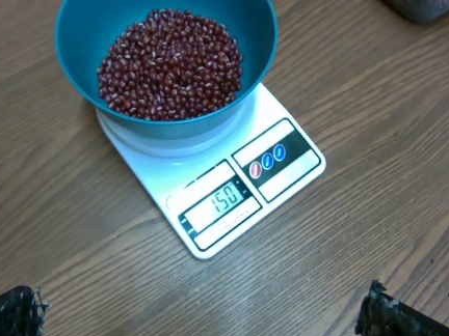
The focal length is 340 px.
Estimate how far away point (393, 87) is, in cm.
36.0
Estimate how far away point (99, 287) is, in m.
0.290
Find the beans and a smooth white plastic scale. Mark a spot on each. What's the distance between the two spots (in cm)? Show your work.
Beans: at (170, 62), depth ≈ 29.6 cm
Smooth white plastic scale: at (155, 178), depth ≈ 30.1 cm
Gap in the image plane ≈ 10.3 cm
Depth gap = 30.1 - 29.6 = 0.5 cm
Total distance = √(gap in the image plane² + depth gap²) = √(10.3² + 0.5²) = 10.3 cm
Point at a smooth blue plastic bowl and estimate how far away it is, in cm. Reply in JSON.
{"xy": [75, 44], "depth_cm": 26.6}
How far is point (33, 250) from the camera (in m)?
0.299
